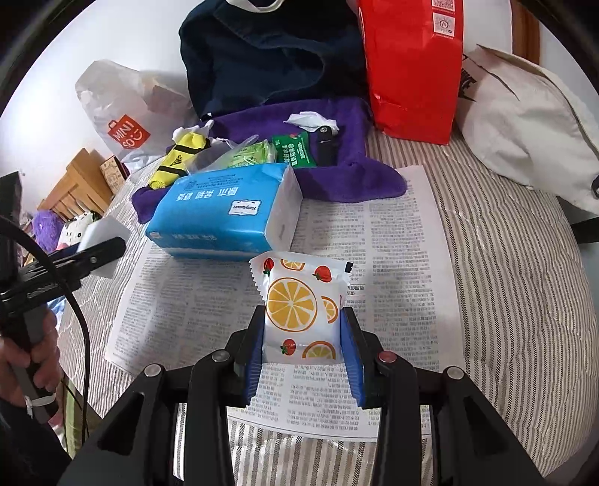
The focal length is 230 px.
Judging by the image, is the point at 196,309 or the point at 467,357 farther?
the point at 196,309

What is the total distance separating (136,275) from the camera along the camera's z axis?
10.04 inches

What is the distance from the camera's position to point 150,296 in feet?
0.753

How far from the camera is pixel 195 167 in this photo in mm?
285

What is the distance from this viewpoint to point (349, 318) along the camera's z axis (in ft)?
0.348

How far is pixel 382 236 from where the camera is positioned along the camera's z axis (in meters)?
0.206

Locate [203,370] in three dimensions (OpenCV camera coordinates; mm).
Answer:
(-33, 39, 64)

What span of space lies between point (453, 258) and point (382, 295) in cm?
7.9

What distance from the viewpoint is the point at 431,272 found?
0.574ft

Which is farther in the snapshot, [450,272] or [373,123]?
[373,123]

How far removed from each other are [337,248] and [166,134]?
0.479 m

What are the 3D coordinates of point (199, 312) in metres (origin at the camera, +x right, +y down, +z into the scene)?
(-0.103, 0.058, 0.204)

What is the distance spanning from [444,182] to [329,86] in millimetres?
230

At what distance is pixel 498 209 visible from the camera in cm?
19.2

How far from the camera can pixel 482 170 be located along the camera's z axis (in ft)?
0.744

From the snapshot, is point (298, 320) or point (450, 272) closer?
point (298, 320)

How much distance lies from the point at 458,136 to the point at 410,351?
1.089 feet

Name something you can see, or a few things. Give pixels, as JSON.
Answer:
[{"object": "striped quilted bed", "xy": [505, 262]}]
